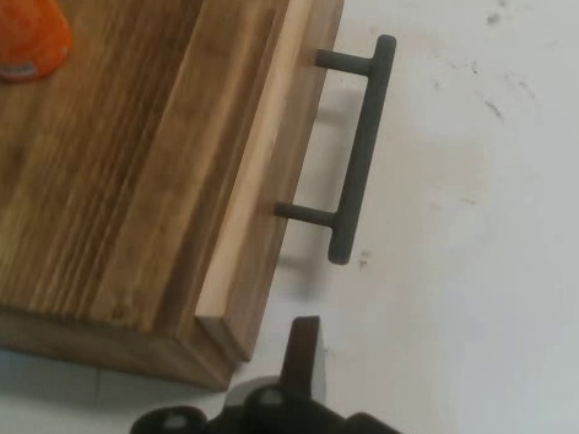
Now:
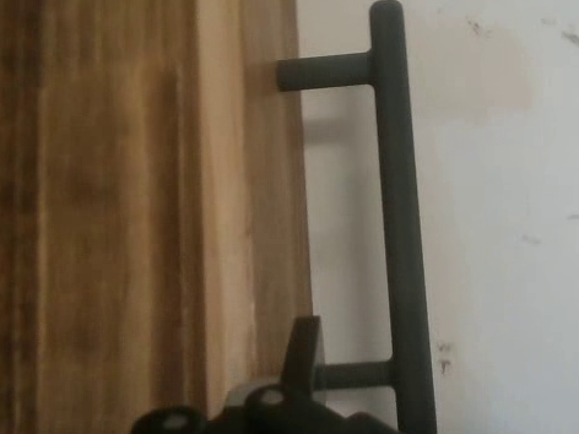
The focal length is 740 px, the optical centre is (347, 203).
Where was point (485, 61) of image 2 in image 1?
[436, 104]
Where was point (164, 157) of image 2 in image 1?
[258, 45]
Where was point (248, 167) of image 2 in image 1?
[294, 72]
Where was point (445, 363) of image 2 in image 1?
[363, 262]
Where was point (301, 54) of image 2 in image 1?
[328, 71]
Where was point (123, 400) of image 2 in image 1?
[201, 144]
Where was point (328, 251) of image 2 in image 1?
[310, 181]
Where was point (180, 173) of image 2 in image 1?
[263, 55]
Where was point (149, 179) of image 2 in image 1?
[246, 52]
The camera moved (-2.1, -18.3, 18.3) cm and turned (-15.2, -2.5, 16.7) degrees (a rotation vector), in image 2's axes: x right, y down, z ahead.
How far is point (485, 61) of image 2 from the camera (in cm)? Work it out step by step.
In image 1: (436, 104)
Lens distortion: small
Without the rotation = (436, 104) rotated by (15.2, 2.5, -16.7) degrees = (412, -136)
Shift in y = -136 − 61 = -197 px
Pixels from centre = -136 − 203 = -339 px
Depth = (focal length × move down − pixels from centre × move ahead) ÷ shift = (740 × (-18.3) − (-339) × 18.3) ÷ (-197) = (-13542 − (-6203.7)) ÷ (-197) = -7338.3 ÷ (-197) = 37.3 cm
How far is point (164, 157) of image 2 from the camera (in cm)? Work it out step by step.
In image 1: (258, 45)
Lens distortion: small
Without the rotation = (258, 45) rotated by (15.2, 2.5, -16.7) degrees = (208, -141)
Shift in y = -141 − 157 = -298 px
Pixels from centre = -141 − 203 = -344 px
Depth = (focal length × move down − pixels from centre × move ahead) ÷ shift = (740 × (-18.3) − (-344) × 18.3) ÷ (-298) = (-13542 − (-6295.2)) ÷ (-298) = -7246.8 ÷ (-298) = 24.3 cm
